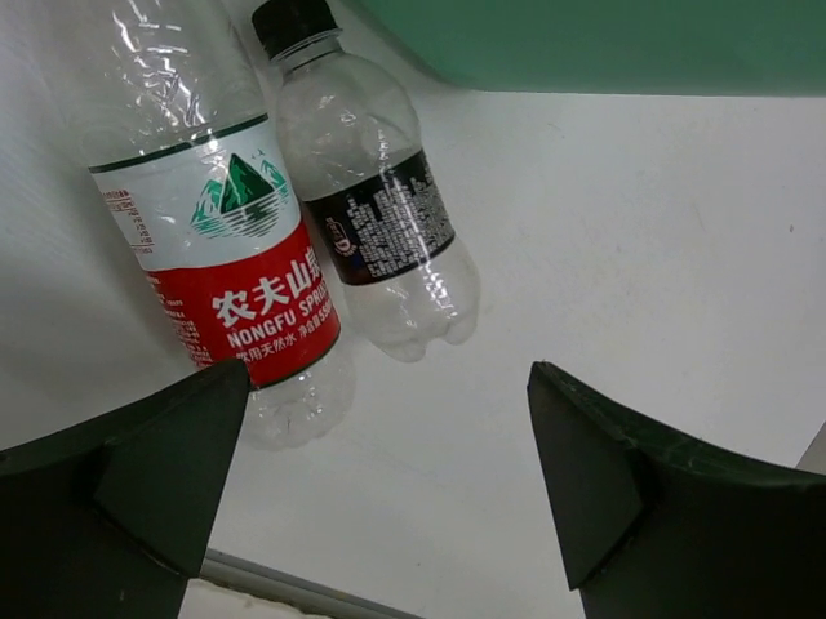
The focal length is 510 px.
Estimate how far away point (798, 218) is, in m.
0.487
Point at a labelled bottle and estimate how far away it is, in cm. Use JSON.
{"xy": [150, 78], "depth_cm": 15.3}
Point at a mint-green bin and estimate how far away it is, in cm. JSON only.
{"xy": [549, 45], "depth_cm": 16.4}
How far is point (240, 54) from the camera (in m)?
0.174
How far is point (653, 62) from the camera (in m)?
0.144
